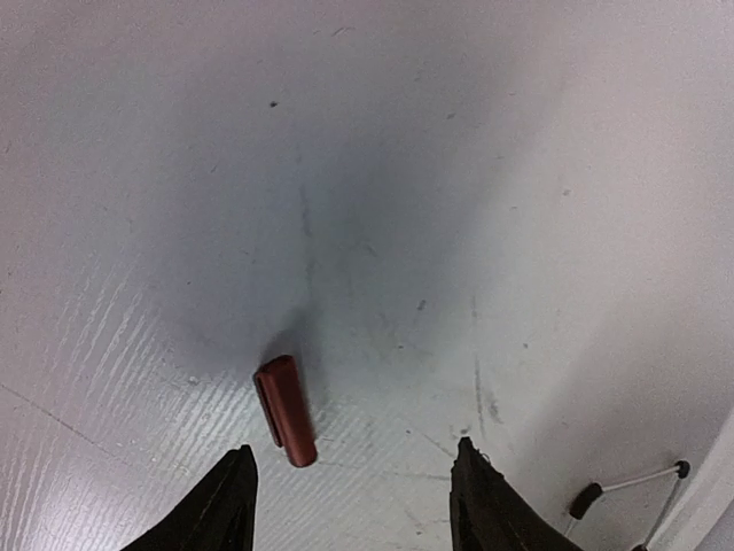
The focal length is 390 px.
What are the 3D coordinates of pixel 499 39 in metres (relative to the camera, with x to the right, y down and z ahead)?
(0.054, -0.087, 0.125)

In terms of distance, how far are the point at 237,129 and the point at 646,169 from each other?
0.618 ft

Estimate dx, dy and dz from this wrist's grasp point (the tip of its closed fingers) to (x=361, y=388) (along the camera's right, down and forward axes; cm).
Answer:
(0.1, -0.8, 4.5)

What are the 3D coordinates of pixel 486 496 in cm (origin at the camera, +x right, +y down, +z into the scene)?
(2.7, 4.8, 7.0)

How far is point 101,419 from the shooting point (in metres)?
0.12

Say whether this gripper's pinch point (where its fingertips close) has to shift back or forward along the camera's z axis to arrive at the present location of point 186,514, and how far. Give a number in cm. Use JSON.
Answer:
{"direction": "back", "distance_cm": 3.5}

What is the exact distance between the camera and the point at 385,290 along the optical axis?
0.436ft

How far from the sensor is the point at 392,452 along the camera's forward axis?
148 mm

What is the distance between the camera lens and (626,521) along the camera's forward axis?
0.23 m

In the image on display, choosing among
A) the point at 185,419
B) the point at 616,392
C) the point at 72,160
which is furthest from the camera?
the point at 616,392

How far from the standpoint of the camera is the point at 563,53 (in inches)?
5.22

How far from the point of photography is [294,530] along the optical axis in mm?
146

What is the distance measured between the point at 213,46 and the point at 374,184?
0.227 feet

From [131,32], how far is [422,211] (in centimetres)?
11.6

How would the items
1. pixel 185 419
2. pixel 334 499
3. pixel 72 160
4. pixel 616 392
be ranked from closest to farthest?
pixel 72 160
pixel 185 419
pixel 334 499
pixel 616 392

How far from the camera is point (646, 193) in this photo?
0.16 metres

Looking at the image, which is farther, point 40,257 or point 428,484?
point 428,484

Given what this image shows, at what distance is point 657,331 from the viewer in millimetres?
181

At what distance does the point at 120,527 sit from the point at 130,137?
163 millimetres

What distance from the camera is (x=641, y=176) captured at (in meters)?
0.16

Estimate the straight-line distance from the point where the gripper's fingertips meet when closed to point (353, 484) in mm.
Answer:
67

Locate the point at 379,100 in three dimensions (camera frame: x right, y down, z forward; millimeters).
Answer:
(7, -55, 120)

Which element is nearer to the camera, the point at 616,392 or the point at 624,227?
the point at 624,227

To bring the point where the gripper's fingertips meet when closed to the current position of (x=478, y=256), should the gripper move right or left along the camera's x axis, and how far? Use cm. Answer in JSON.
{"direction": "right", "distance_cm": 4.5}

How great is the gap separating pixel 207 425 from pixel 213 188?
0.08 metres

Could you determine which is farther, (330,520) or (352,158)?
(330,520)

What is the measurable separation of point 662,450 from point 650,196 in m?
0.21
